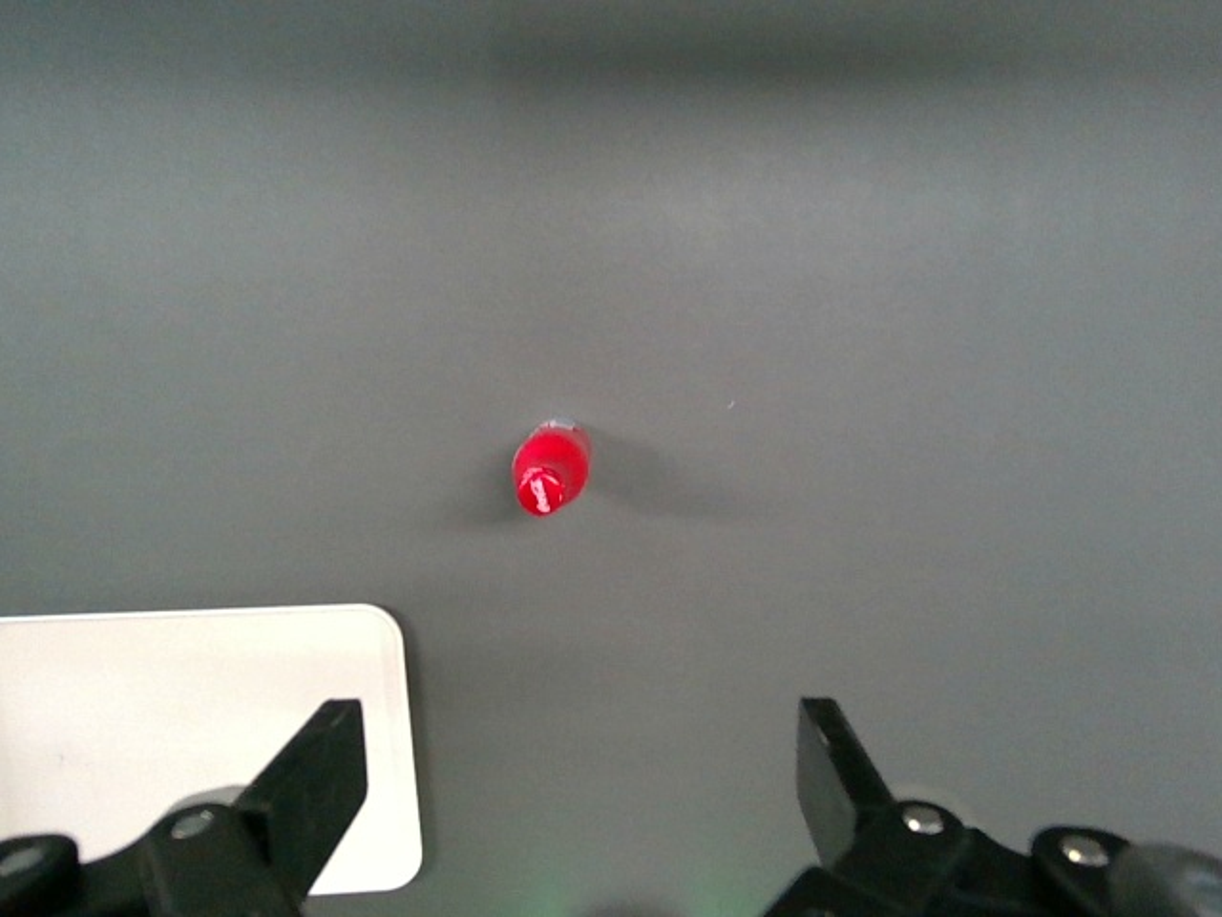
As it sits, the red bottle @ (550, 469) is 15 centimeters tall.
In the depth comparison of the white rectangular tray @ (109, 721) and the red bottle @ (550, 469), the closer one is the red bottle.
